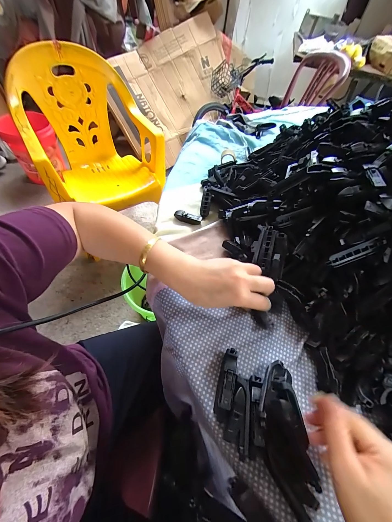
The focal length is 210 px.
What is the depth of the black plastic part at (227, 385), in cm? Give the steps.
Endpoints: (233, 348), (219, 423)
Real span ≈ 8.9 cm
Apparent span = √((233 − 219)² + (423 − 348)²) = 76 px
Depth = focal length × real span / apparent span = 210 × 8.9 / 76 = 24.6 cm
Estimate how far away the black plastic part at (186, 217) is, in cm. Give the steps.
Endpoints: (174, 213), (201, 222)
Real span ≈ 5.2 cm
Apparent span = √((201 − 174)² + (222 − 213)²) = 28 px
Depth = focal length × real span / apparent span = 210 × 5.2 / 28 = 39.0 cm
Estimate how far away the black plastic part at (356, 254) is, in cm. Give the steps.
Endpoints: (326, 263), (386, 241)
Real span ≈ 8.4 cm
Apparent span = √((386 − 326)² + (263 − 241)²) = 64 px
Depth = focal length × real span / apparent span = 210 × 8.4 / 64 = 27.6 cm
